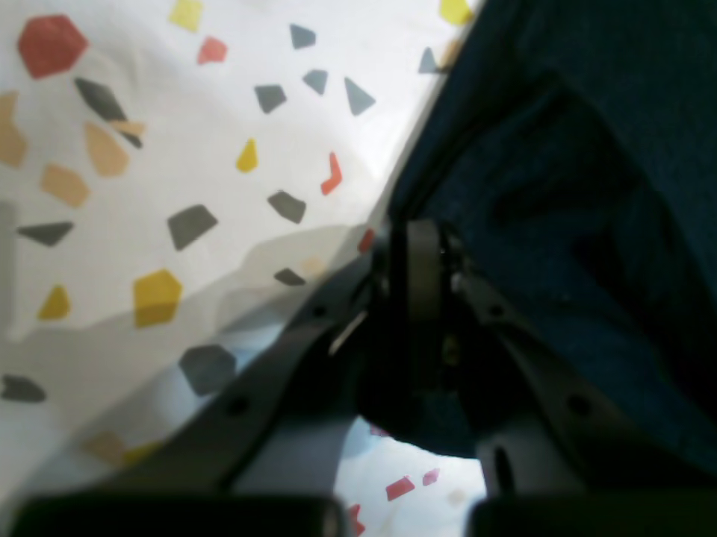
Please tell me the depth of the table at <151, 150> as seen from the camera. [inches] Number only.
4.1

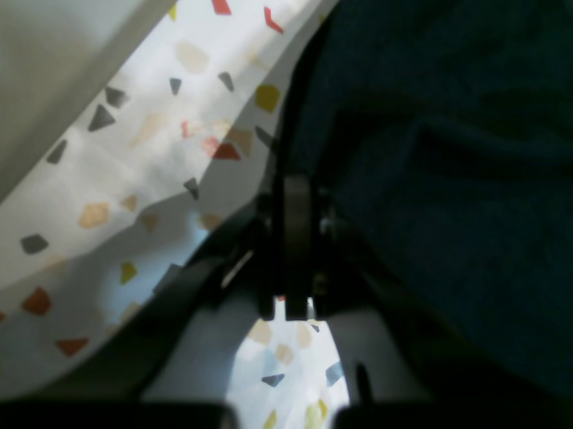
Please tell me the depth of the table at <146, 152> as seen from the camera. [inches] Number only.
5.1

